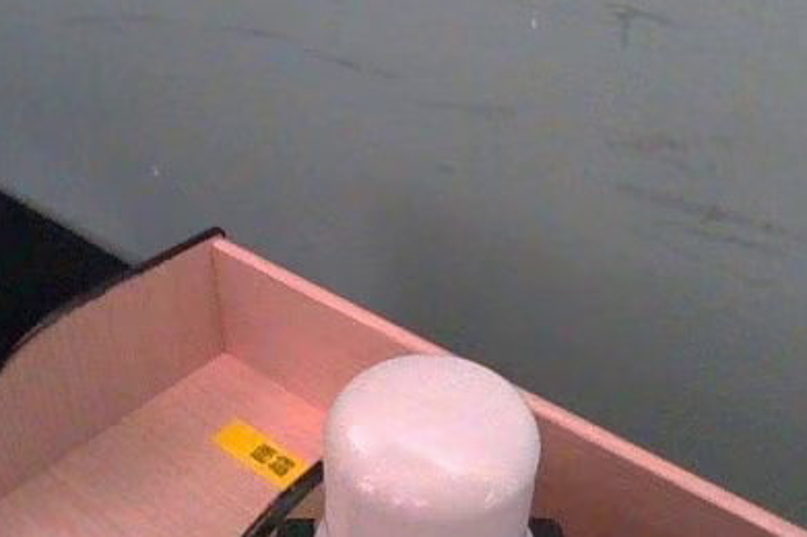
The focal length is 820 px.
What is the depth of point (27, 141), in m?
0.57
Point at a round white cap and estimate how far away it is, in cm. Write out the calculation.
Position in the image: (430, 457)
Edge pixels: (327, 478), (533, 478)
Span in the image = 533 - 327 = 206 px
True span: about 3.1 cm
Distance = focal length * true span / span in the image = 820 * 3.1 / 206 = 12.3 cm
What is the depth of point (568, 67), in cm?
28.1
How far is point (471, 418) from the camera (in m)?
0.12
